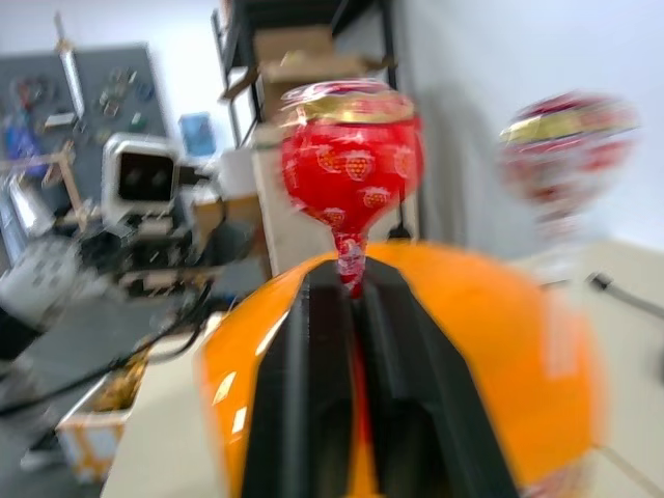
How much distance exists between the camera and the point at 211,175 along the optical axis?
31.3 cm

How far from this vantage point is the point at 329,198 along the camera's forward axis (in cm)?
8.4

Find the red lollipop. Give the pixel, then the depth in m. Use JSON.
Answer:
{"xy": [352, 171], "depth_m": 0.082}

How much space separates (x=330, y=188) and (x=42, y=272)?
1.100ft

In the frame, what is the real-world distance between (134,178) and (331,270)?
0.225 m

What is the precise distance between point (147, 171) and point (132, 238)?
0.149ft

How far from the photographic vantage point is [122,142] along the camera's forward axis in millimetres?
262

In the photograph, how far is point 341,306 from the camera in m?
0.077

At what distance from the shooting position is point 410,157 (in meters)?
0.084

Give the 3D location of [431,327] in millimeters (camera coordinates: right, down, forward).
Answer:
(18, 14, 71)

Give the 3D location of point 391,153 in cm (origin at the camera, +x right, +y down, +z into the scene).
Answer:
(1.3, -1.9, 8.2)

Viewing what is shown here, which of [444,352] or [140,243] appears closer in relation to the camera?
[444,352]

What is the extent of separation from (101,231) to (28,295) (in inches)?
4.54

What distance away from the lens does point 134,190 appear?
0.270 metres

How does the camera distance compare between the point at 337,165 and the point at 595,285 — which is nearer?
the point at 337,165

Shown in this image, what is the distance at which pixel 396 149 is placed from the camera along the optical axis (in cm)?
8.3

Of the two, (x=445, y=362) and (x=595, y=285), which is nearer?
(x=445, y=362)

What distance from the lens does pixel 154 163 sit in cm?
27.3
